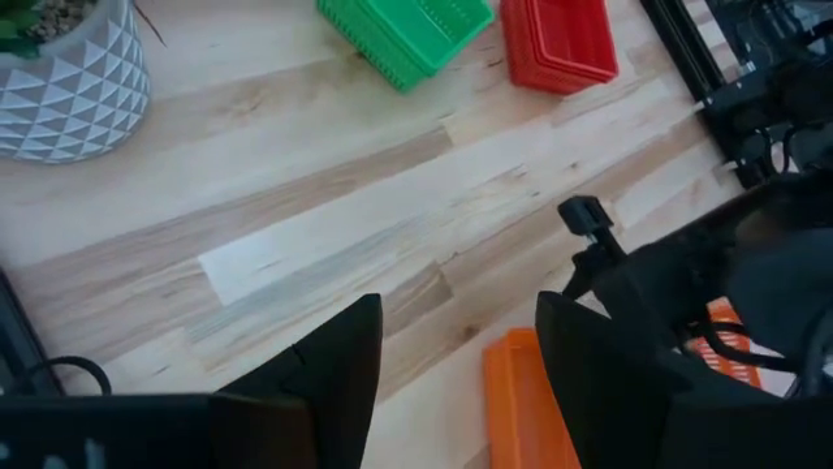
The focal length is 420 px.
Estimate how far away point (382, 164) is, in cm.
41.3
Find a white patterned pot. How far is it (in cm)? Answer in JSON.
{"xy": [76, 91], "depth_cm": 24.1}
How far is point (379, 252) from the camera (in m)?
0.39
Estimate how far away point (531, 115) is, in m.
0.52
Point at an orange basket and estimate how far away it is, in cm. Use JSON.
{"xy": [530, 442], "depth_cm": 40.8}
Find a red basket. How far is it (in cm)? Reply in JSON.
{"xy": [556, 30], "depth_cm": 54.9}
